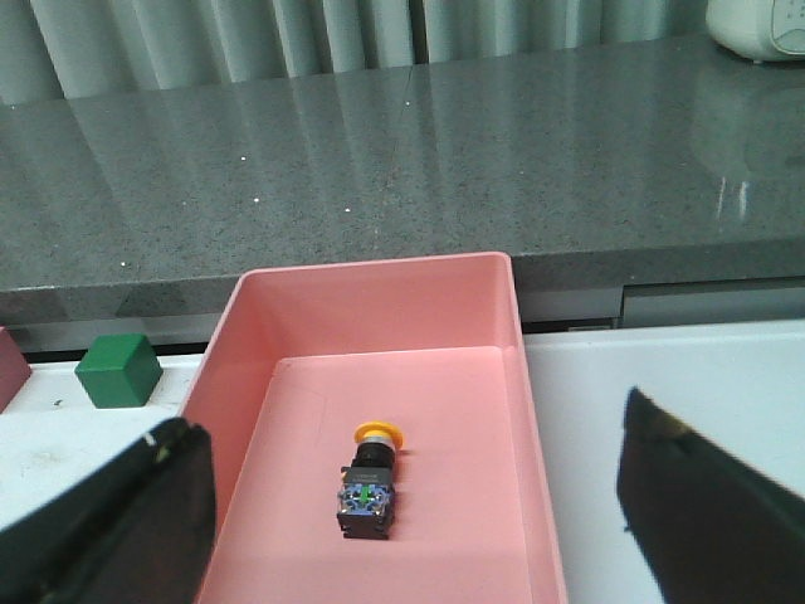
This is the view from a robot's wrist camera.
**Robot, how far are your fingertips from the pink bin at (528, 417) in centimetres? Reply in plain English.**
Distance from the fingertips to the pink bin: 27.7 cm.

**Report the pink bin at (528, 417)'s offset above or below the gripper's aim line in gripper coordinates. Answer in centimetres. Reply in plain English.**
Go 13.6 cm down.

